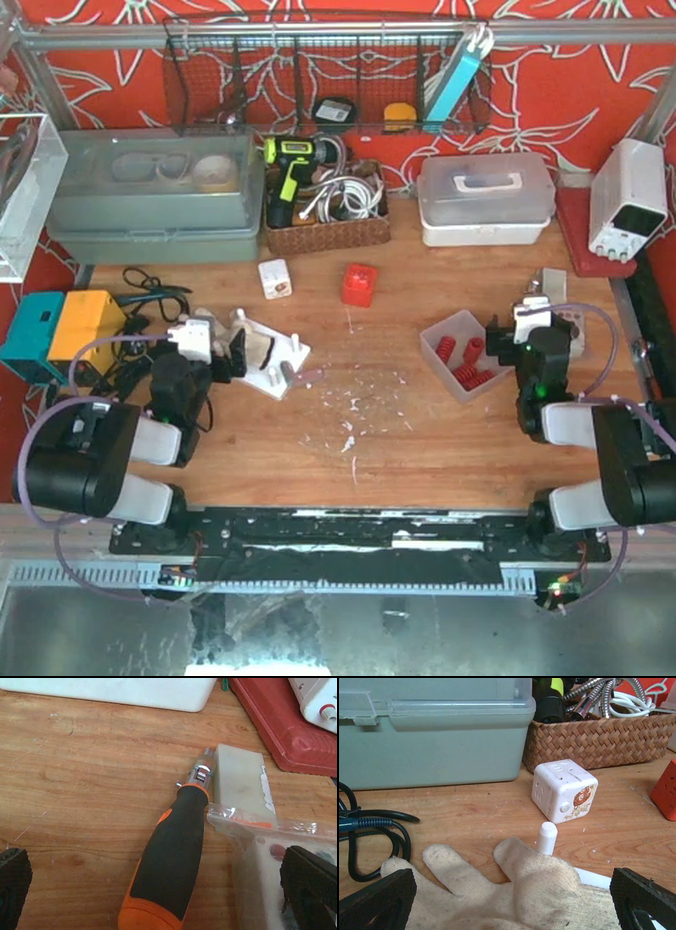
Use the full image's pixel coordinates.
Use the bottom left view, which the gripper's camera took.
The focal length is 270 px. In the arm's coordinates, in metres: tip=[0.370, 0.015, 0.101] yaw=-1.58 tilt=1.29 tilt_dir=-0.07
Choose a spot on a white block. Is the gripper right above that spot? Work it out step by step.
White block: pixel (241, 776)
Where the gripper would land: (132, 914)
Gap right in the picture ≈ 0.094 m
Gap up in the picture ≈ 0.128 m
Picture right, in the arm's axes = (cos(yaw), sin(yaw)) = (cos(-1.58), sin(-1.58)) = (-0.009, -1.000)
Picture up, in the arm's axes = (-sin(yaw), cos(yaw)) = (1.000, -0.009)
Move = gap right * picture right + gap up * picture up = 0.094 * (-0.009, -1.000) + 0.128 * (1.000, -0.009) = (0.127, -0.095) m
Target = tip + move = (0.370, 0.015) + (0.127, -0.095) = (0.497, -0.080) m
Distance to move = sqrt(0.127^2 + (-0.095)^2) = 0.159 m
Lined up (within 0.02 m)? 0.159 >= 0.02, so no
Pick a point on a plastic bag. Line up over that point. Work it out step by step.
Plastic bag: pixel (279, 845)
Where the gripper would land: (132, 914)
Gap right in the picture ≈ 0.095 m
Gap up in the picture ≈ 0.048 m
Picture right, in the arm's axes = (cos(yaw), sin(yaw)) = (cos(-1.58), sin(-1.58)) = (-0.009, -1.000)
Picture up, in the arm's axes = (-sin(yaw), cos(yaw)) = (1.000, -0.009)
Move = gap right * picture right + gap up * picture up = 0.095 * (-0.009, -1.000) + 0.048 * (1.000, -0.009) = (0.047, -0.095) m
Target = tip + move = (0.370, 0.015) + (0.047, -0.095) = (0.417, -0.080) m
Distance to move = sqrt(0.047^2 + (-0.095)^2) = 0.106 m
Lined up to begin with (within 0.02 m)? 0.106 >= 0.02, so no
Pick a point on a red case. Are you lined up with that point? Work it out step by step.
Red case: pixel (293, 735)
Where the gripper would land: (132, 914)
Gap right in the picture ≈ 0.151 m
Gap up in the picture ≈ 0.176 m
Picture right, in the arm's axes = (cos(yaw), sin(yaw)) = (cos(-1.58), sin(-1.58)) = (-0.009, -1.000)
Picture up, in the arm's axes = (-sin(yaw), cos(yaw)) = (1.000, -0.009)
Move = gap right * picture right + gap up * picture up = 0.151 * (-0.009, -1.000) + 0.176 * (1.000, -0.009) = (0.175, -0.153) m
Target = tip + move = (0.370, 0.015) + (0.175, -0.153) = (0.545, -0.138) m
Distance to move = sqrt(0.175^2 + (-0.153)^2) = 0.232 m
Lined up (within 0.02 m)? 0.232 >= 0.02, so no
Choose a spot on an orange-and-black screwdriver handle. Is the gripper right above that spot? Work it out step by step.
Orange-and-black screwdriver handle: pixel (172, 859)
Where the gripper would land: (132, 914)
Gap right in the picture ≈ 0.021 m
Gap up in the picture ≈ 0.031 m
Picture right, in the arm's axes = (cos(yaw), sin(yaw)) = (cos(-1.58), sin(-1.58)) = (-0.009, -1.000)
Picture up, in the arm's axes = (-sin(yaw), cos(yaw)) = (1.000, -0.009)
Move = gap right * picture right + gap up * picture up = 0.021 * (-0.009, -1.000) + 0.031 * (1.000, -0.009) = (0.031, -0.021) m
Target = tip + move = (0.370, 0.015) + (0.031, -0.021) = (0.401, -0.006) m
Distance to move = sqrt(0.031^2 + (-0.021)^2) = 0.037 m
Lined up (within 0.02 m)? 0.037 >= 0.02, so no
